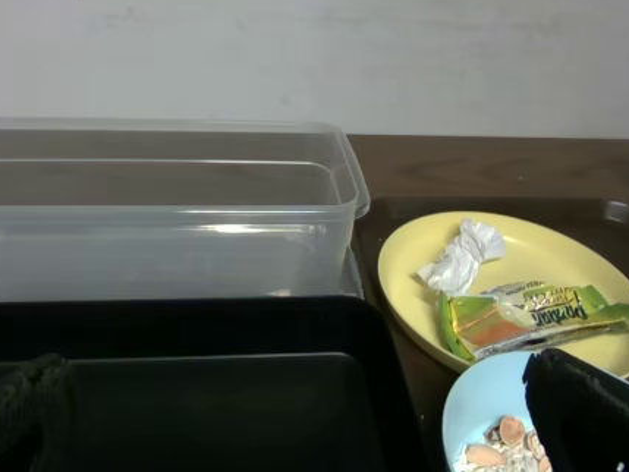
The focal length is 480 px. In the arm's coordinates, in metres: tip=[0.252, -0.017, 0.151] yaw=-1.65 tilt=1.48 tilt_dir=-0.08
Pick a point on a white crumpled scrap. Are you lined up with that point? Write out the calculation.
White crumpled scrap: at (461, 254)
Spot straight below the gripper: below the picture
Error right in the picture: about 0.130 m
Error up in the picture: about 0.224 m
Picture right, in the arm's axes = (cos(yaw), sin(yaw)) = (cos(-1.65), sin(-1.65)) = (-0.079, -0.997)
Picture up, in the arm's axes = (-sin(yaw), cos(yaw)) = (0.997, -0.079)
Move = error right * picture right + error up * picture up = 0.130 * (-0.079, -0.997) + 0.224 * (0.997, -0.079) = (0.213, -0.147) m
New position = tip + move = (0.252, -0.017) + (0.213, -0.147) = (0.465, -0.164) m
Length of the move = sqrt(0.213^2 + (-0.147)^2) = 0.259 m
Lined up (within 0.02 m)? 0.259 >= 0.02, so no
